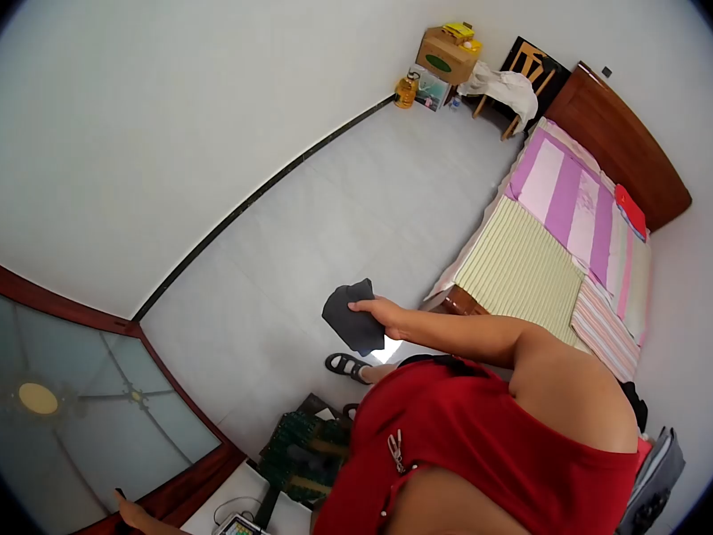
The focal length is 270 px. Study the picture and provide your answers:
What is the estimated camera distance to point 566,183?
5.166 ft

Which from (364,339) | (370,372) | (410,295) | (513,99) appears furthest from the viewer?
(513,99)

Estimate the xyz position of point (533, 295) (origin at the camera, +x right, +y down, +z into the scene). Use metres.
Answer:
(0.966, 0.166, 1.265)

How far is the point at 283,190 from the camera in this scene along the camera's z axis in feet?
5.396

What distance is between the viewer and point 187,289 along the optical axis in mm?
1381

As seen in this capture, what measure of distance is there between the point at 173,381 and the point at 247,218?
1060 millimetres

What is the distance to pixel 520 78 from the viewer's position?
1607 mm

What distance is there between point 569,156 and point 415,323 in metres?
2.376

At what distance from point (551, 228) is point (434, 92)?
148.3 cm

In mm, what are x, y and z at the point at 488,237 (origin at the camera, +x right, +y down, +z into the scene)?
(698, -153, 1320)

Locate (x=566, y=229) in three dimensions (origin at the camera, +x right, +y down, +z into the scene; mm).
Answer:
(1432, -236, 1447)

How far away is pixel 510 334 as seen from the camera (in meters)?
0.368

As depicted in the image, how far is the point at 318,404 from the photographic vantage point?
1175 mm

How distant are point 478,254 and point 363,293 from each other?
96.5cm

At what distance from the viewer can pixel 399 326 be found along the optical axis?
0.473m

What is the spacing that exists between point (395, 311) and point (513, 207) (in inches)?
53.37

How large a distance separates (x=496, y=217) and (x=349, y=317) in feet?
3.965

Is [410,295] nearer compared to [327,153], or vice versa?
[410,295]

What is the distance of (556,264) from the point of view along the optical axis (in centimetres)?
133.9

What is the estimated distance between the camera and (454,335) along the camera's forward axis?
0.418 metres

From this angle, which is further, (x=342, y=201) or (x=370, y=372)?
(x=342, y=201)

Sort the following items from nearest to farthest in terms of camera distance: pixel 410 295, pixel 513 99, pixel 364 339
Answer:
pixel 364 339, pixel 410 295, pixel 513 99
